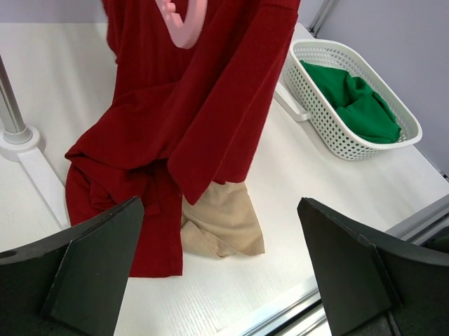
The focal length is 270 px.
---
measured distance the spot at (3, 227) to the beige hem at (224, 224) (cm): 30
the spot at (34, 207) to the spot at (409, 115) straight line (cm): 77
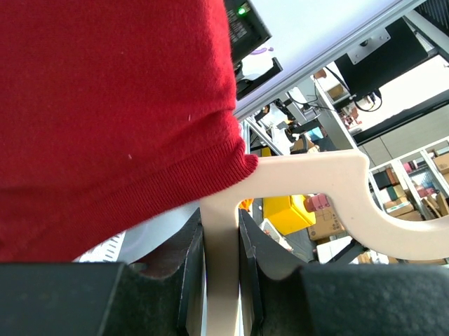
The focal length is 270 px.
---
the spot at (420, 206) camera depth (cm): 254
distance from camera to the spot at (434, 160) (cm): 272
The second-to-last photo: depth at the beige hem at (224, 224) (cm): 44
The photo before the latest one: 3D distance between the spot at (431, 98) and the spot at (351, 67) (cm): 23
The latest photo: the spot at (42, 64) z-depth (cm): 10
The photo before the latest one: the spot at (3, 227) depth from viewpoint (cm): 36
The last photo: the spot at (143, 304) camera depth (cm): 5
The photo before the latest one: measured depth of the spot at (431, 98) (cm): 74
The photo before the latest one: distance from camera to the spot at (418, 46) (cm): 74
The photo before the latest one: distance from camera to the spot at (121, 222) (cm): 12
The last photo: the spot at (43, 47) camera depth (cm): 10
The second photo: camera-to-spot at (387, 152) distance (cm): 330
